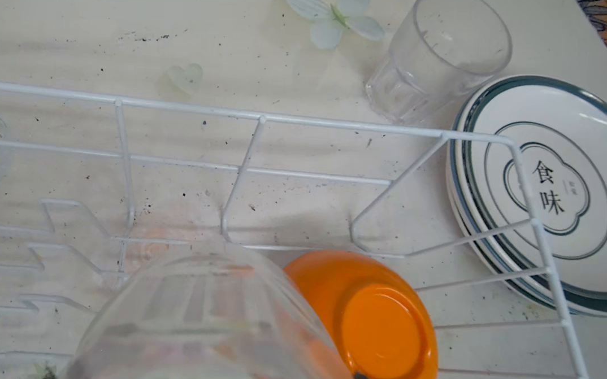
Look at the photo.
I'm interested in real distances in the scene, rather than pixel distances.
<question>what is distance between pixel column 413, row 108 and pixel column 228, row 26</question>
<answer>about 19.0 centimetres</answer>
<question>depth check: pixel column 581, row 61 beyond pixel column 413, row 108? (Y/N)</question>
<answer>Y</answer>
<question>How far from pixel column 586, row 131 is pixel column 8, row 29?</question>
<answer>about 53.8 centimetres</answer>
<question>Need the farther of pixel column 586, row 131 and pixel column 525, row 291 from the camera.</question>
<answer>pixel column 586, row 131</answer>
<question>Camera-to-pixel column 228, row 26 range?</question>
<answer>about 37.8 centimetres</answer>
<question>How far is pixel column 286, row 43 located from pixel column 525, row 291?</question>
<answer>about 28.8 centimetres</answer>
<question>Does pixel column 286, row 43 appear closer to the camera than pixel column 8, row 29 in this picture? (Y/N)</question>
<answer>N</answer>
